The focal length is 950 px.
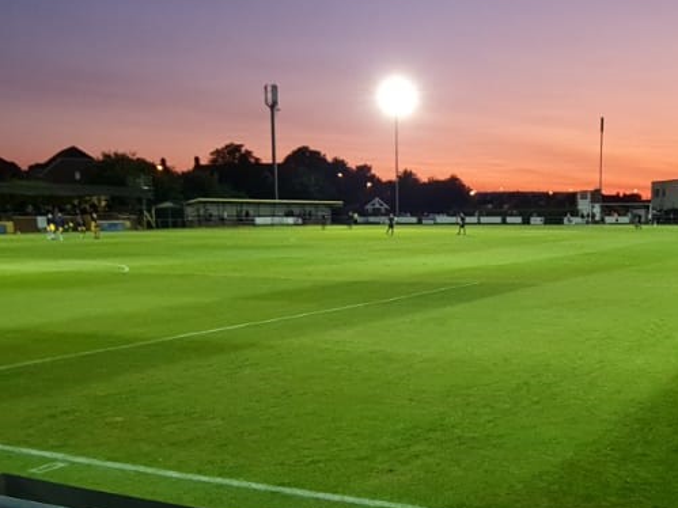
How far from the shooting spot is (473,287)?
78.4 ft

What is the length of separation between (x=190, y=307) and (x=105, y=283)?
7.17 meters

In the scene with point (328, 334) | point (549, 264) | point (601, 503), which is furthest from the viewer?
point (549, 264)

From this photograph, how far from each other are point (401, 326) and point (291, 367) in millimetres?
4417

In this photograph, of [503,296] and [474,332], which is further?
[503,296]

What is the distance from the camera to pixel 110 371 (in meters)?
11.7

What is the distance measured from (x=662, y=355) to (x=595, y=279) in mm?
13551

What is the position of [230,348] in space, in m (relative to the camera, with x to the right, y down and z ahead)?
(-1.59, 1.38, 13.65)

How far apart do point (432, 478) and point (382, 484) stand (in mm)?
406

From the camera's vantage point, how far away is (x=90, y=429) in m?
8.58

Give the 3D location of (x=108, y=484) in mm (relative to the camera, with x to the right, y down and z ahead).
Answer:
(-1725, 1720, 6864)

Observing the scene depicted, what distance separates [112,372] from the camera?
11.6 m

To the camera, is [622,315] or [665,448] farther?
[622,315]

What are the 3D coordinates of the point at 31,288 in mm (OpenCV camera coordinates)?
(-7883, 883, 23792)

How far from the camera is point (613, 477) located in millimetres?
7216

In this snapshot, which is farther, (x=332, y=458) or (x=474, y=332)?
(x=474, y=332)

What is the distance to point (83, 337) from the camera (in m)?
14.9

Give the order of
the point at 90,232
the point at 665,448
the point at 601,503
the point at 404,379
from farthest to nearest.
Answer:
the point at 90,232 → the point at 404,379 → the point at 665,448 → the point at 601,503

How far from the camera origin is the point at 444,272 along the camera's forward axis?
2902cm

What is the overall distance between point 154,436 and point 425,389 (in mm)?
3422

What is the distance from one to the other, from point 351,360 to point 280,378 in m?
1.56

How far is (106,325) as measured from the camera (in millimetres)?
16510

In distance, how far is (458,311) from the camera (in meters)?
18.4
